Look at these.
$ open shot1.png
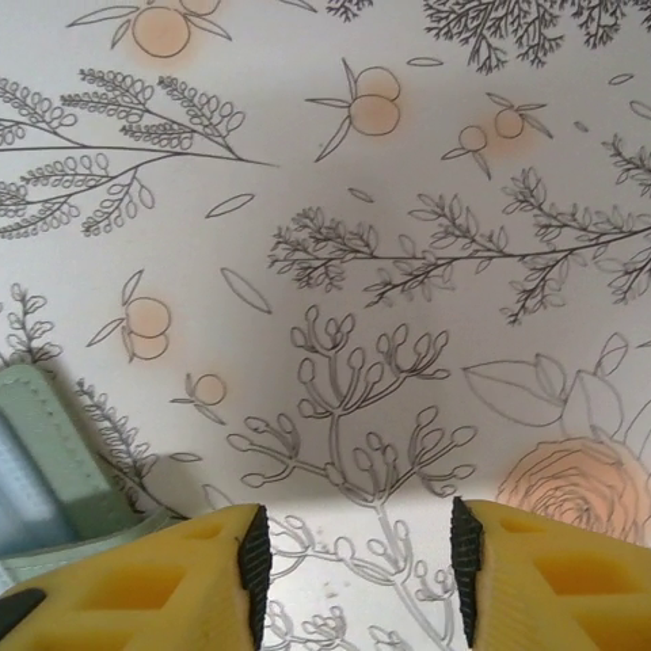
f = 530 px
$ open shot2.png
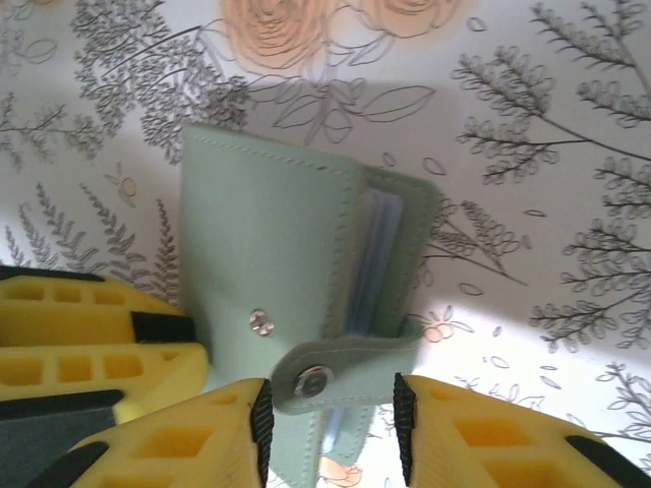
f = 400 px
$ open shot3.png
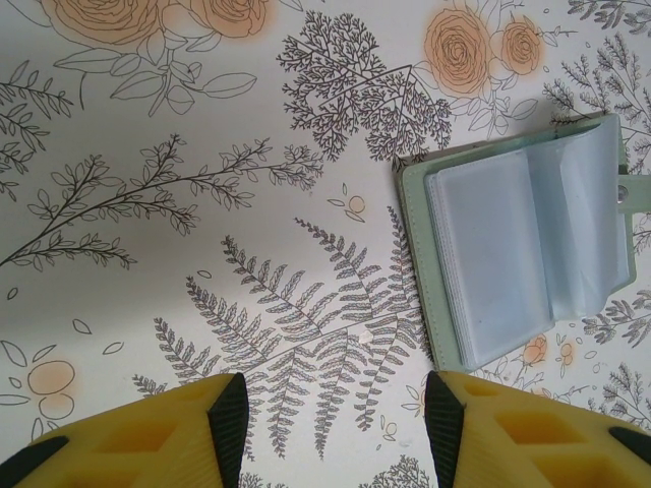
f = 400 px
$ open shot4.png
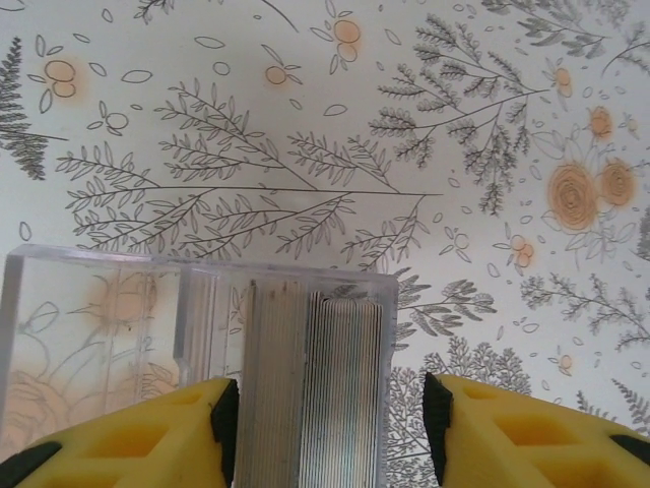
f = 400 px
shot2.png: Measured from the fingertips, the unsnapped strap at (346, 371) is 1.2 cm away.
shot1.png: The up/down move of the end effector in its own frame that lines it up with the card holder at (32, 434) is 0.3 cm up.
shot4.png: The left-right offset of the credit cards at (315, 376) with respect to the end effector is 0.4 cm to the left.
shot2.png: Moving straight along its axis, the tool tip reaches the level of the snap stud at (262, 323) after 2.8 cm.
